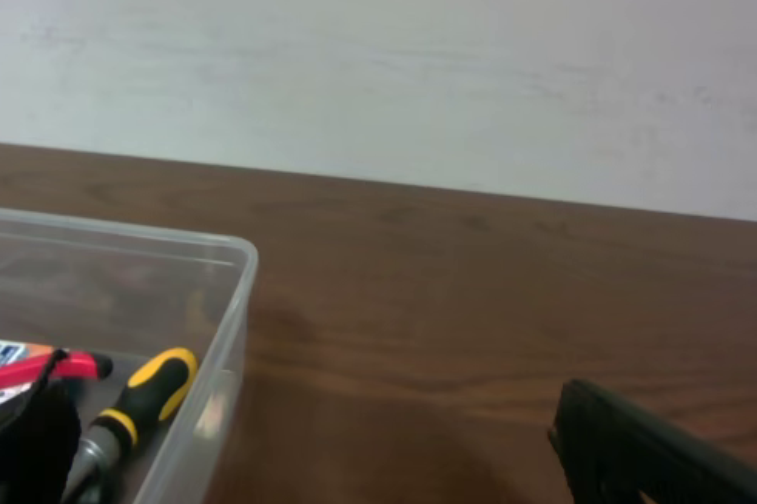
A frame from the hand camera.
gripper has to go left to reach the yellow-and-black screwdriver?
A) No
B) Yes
B
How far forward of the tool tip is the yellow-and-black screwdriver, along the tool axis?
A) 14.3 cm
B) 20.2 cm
A
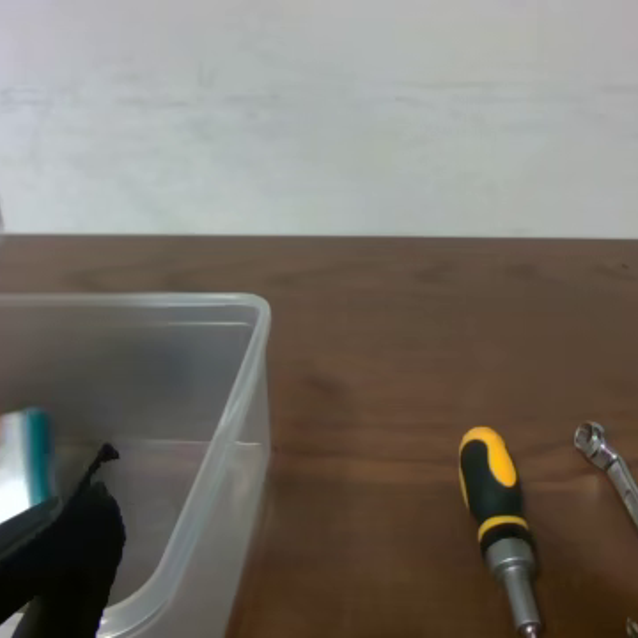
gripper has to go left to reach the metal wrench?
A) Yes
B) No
B
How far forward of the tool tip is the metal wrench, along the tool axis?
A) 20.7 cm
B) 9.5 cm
A
